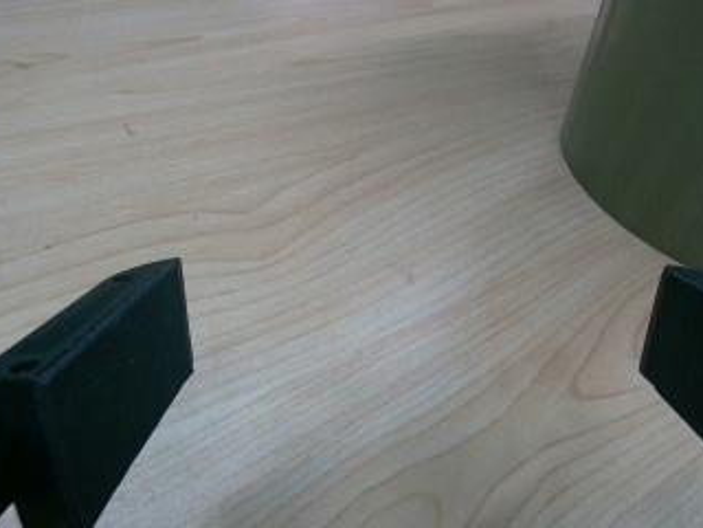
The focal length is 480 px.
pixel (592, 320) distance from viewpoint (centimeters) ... 15.6
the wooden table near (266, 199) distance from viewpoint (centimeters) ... 18.9
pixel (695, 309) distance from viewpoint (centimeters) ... 8.0
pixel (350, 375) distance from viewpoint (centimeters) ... 13.8
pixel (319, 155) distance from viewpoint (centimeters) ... 21.2
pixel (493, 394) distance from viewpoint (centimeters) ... 13.6
